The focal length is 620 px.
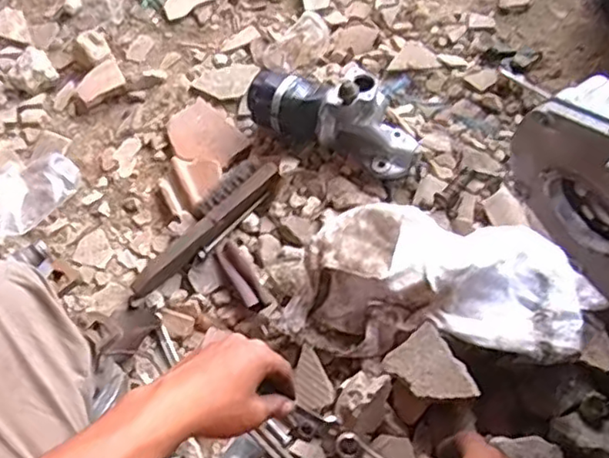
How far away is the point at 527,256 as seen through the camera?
27.04 inches

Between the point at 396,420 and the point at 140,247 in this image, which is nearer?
the point at 396,420

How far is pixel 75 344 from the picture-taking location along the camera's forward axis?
1.510 ft

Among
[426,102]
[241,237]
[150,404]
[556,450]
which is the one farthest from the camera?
[426,102]

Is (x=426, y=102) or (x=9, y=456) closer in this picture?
(x=9, y=456)

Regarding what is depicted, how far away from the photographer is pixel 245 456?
2.065 feet

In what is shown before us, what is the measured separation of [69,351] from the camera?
45.4 centimetres

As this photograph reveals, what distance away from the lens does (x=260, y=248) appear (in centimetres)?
76.8

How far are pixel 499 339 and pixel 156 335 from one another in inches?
15.49

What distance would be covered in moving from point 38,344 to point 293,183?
44.2 cm

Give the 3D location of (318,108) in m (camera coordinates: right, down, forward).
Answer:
(0.017, -0.152, 0.777)

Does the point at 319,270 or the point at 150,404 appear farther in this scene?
the point at 319,270

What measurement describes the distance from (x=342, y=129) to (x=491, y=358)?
0.331 m

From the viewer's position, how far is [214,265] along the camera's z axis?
767 millimetres

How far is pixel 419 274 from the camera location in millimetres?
672

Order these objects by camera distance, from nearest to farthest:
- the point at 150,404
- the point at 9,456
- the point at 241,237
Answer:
the point at 9,456 → the point at 150,404 → the point at 241,237

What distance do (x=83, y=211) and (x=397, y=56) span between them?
0.499 m

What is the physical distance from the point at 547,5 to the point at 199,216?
2.017 ft

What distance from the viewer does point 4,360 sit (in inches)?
16.56

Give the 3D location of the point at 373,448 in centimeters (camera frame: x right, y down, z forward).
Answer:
(7.4, 23.8, 67.0)

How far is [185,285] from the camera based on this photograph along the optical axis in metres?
0.764

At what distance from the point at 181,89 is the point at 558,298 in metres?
0.580

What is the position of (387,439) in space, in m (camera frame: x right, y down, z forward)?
(0.090, 0.228, 0.670)
